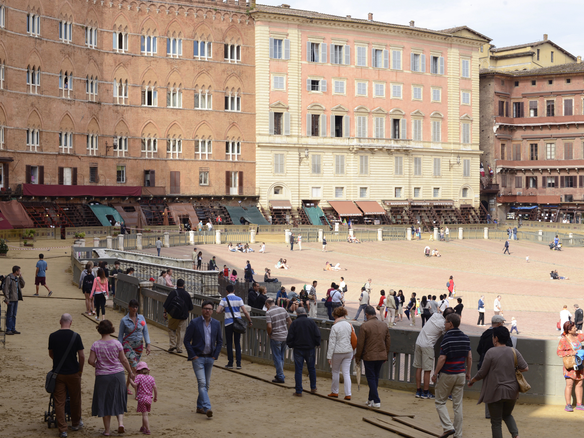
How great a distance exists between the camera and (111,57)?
59798 millimetres

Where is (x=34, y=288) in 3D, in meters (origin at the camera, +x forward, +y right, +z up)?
(25.10, -9.22, -2.49)

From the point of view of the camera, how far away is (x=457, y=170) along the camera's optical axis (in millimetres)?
75118

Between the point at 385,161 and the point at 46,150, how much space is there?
32.6 metres

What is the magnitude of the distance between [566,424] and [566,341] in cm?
140

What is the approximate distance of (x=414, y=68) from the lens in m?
72.8

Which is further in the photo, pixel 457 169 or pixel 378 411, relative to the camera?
pixel 457 169

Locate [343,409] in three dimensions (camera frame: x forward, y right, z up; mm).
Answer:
(11223, 819, -3031)

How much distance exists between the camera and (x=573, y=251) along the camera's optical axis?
54106mm

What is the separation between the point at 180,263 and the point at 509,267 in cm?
2514

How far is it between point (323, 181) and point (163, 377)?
183 ft

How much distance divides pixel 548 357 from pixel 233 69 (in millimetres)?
56084

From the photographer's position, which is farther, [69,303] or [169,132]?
[169,132]

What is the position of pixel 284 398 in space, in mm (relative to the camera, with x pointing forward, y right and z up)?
(11702, -130, -2992)

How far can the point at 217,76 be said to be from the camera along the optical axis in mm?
64102

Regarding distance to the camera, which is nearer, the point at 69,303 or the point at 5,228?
the point at 69,303

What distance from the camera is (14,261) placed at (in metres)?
33.2

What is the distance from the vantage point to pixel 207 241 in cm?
4846

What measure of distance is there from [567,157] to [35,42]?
2202 inches

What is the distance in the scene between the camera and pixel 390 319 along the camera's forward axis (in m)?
25.6

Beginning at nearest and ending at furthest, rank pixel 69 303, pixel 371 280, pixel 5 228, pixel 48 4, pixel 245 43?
pixel 69 303 → pixel 371 280 → pixel 5 228 → pixel 48 4 → pixel 245 43

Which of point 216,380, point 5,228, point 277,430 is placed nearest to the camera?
point 277,430

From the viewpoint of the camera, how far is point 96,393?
908 centimetres
